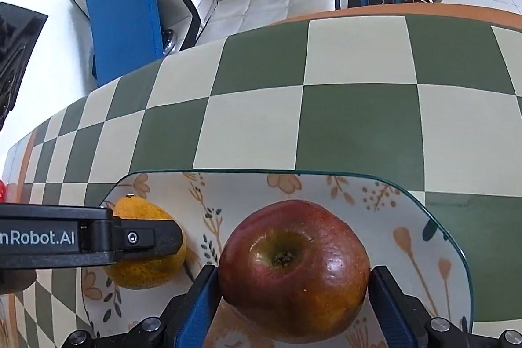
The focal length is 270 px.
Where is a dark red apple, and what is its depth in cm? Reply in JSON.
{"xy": [294, 265], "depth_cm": 9.4}
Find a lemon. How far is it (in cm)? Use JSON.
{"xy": [131, 273], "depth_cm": 12.3}
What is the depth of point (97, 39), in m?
0.609
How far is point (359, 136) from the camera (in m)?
0.161
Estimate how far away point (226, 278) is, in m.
0.100
